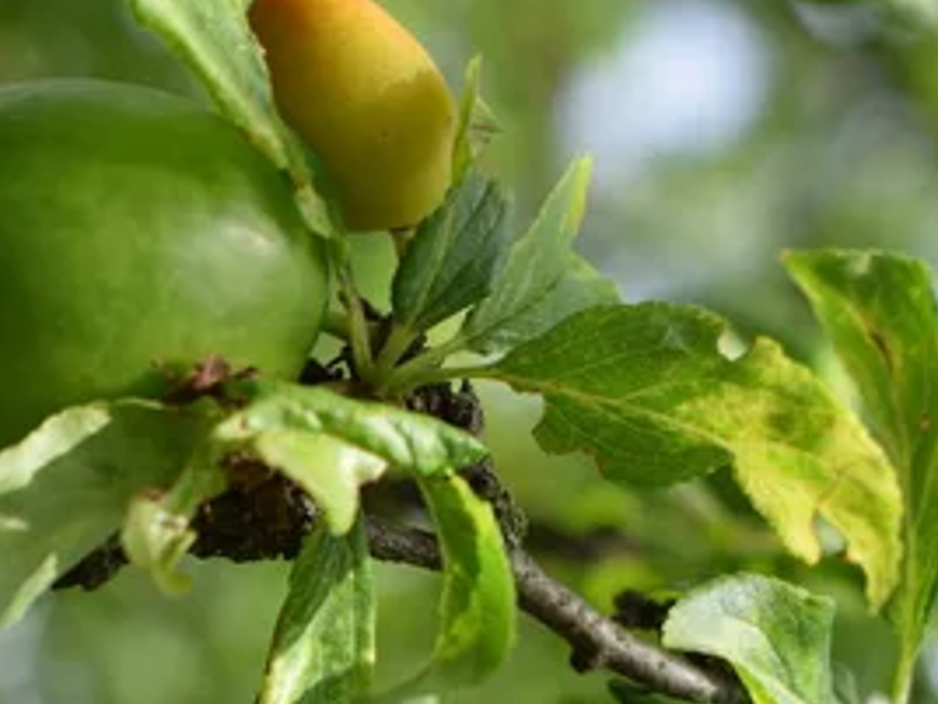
Estimate, in the real 3D scene, the distance from the tree branch at (421, 548) to the small plum at (358, 96). Use a full sentence.
Answer:
The straight-line distance between the tree branch at (421, 548) and the small plum at (358, 96) is 36 mm.
